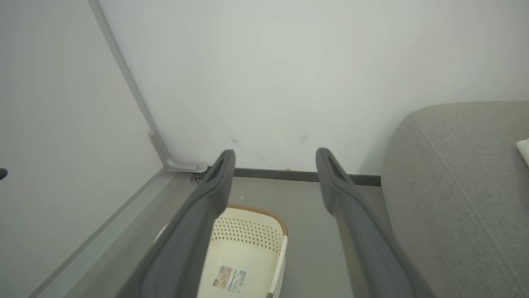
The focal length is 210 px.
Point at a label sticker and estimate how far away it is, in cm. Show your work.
Location: (230, 278)
Endpoints: (216, 275), (244, 283)
Apparent size = √((244 − 216)² + (283 − 275)²) = 29 px
True size ≈ 7.7 cm
Depth = focal length × true size ÷ apparent size = 210 × 7.7 ÷ 29 = 55.8 cm
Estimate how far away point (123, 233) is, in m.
0.713
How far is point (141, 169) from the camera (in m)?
0.782
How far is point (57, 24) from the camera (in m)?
0.511
